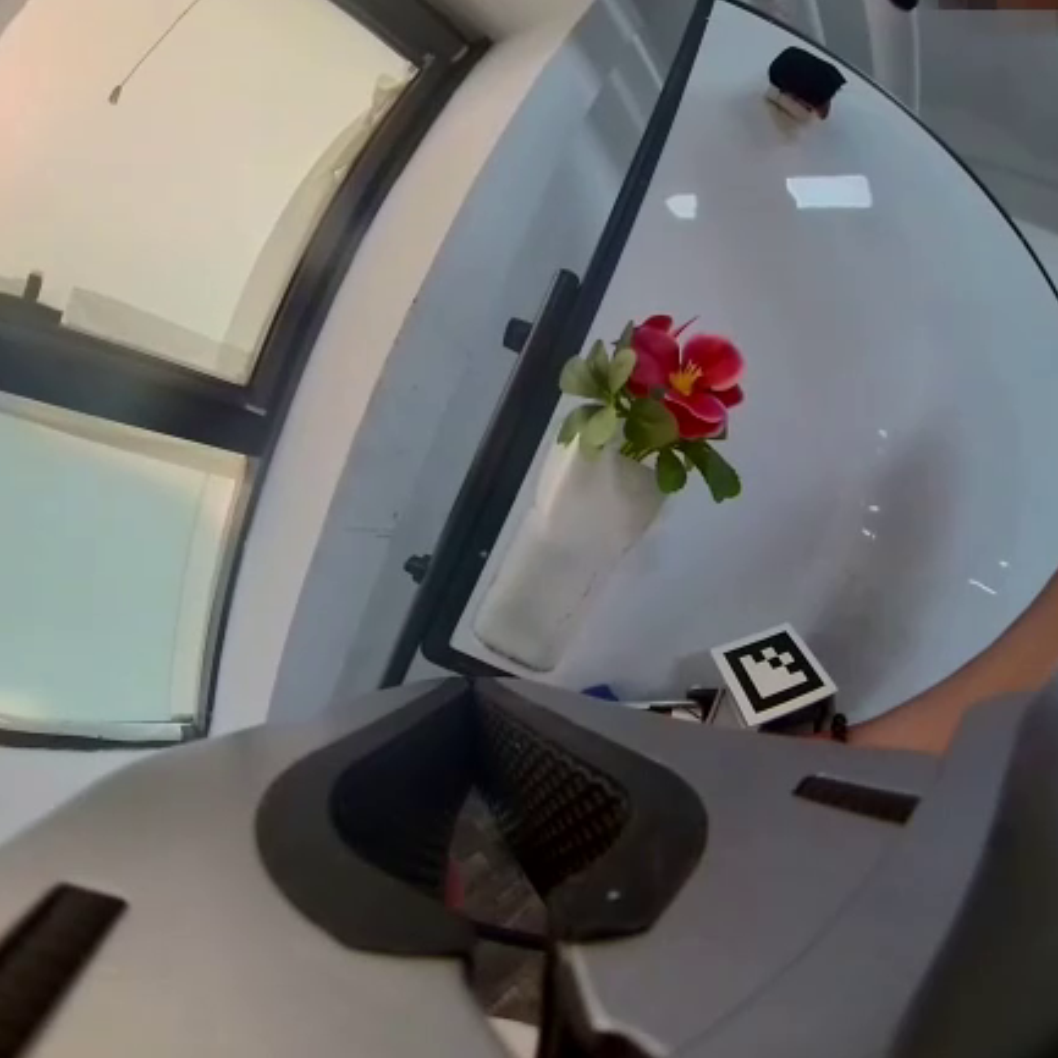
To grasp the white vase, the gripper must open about 6 centimeters.
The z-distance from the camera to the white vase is 20 centimeters.
